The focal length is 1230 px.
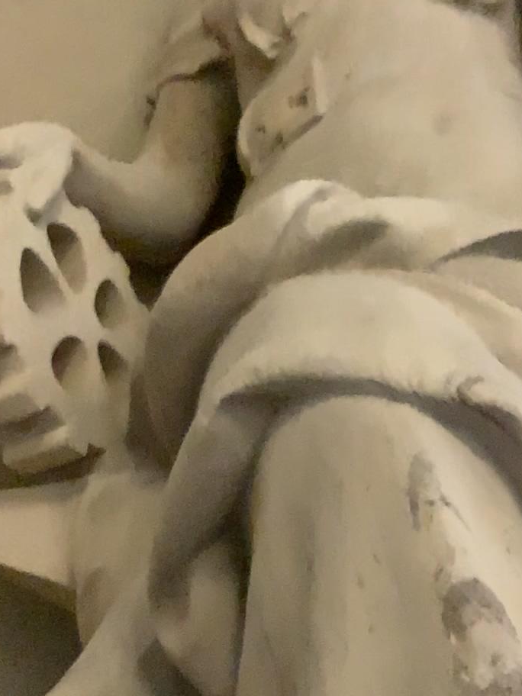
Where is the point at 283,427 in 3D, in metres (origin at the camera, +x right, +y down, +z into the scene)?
(0.02, 0.08, 1.25)

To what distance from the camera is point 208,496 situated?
1.35 metres

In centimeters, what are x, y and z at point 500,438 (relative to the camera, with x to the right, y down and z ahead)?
(23, 9, 116)

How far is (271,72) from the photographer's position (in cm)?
227

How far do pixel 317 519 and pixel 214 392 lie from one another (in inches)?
8.9

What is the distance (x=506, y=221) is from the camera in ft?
5.67

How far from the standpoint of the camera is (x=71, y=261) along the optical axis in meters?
2.04

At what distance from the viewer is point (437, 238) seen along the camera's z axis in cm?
163

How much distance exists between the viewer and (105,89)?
9.38ft

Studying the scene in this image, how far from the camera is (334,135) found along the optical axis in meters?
2.10

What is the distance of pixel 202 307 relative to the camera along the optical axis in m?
1.62

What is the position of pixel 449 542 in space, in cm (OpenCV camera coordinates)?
(16, 17, 107)

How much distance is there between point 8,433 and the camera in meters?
1.81
